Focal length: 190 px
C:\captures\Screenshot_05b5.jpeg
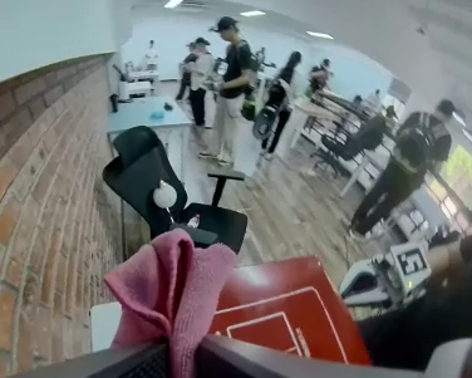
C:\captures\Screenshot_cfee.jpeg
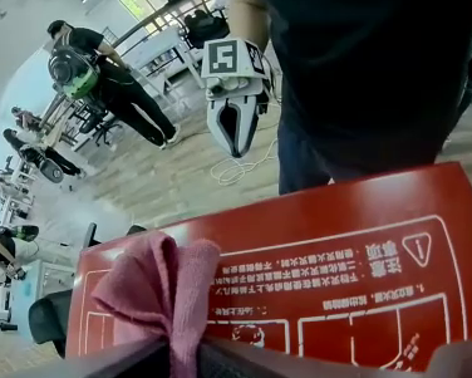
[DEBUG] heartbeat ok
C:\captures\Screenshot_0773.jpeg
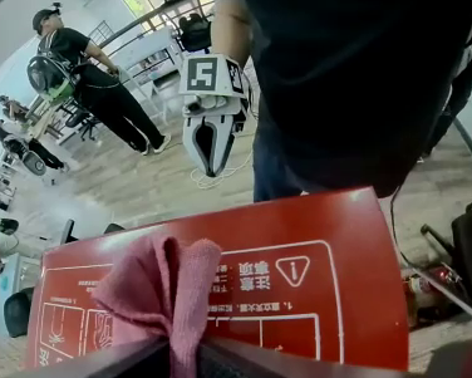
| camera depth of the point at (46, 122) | 2.522 meters |
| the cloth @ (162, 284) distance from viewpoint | 0.088 meters |
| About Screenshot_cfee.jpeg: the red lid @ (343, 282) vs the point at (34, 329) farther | the point at (34, 329) |
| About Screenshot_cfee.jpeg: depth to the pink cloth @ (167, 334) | 0.073 meters |
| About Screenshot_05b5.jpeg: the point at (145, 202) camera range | 1.067 meters |
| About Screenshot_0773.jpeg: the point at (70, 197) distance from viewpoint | 2.171 meters |
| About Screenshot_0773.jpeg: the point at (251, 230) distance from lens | 0.123 meters |
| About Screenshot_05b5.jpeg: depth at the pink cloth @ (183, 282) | 0.086 meters |
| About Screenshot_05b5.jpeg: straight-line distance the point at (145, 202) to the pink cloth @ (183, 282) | 1.107 meters |
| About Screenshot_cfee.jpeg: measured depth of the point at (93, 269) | 0.140 meters |
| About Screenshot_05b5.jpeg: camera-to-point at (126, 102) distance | 2.359 meters |
